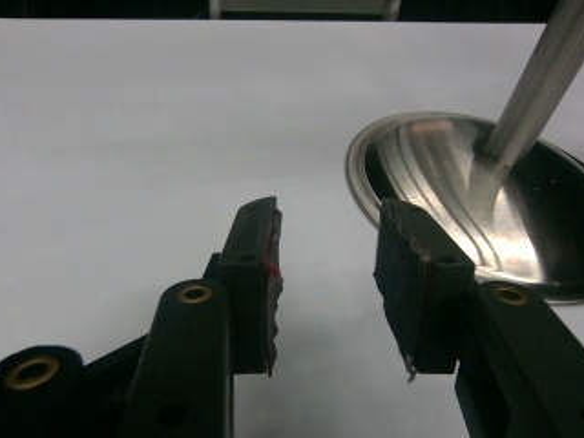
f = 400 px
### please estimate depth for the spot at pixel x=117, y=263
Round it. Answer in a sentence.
It's 0.15m away.

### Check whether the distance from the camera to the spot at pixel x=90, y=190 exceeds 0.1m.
Yes.

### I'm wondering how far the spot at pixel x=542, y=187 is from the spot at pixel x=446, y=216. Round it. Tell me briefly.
Around 0.06m, point to point.

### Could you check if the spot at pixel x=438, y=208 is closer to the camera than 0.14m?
No.

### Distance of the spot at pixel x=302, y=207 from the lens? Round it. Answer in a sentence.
It's about 0.18m away.

